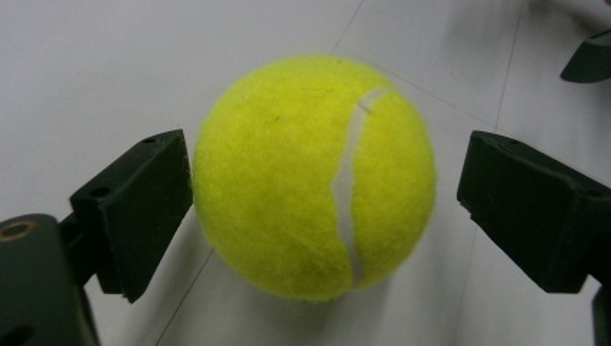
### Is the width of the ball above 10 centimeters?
no

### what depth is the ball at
6 centimeters

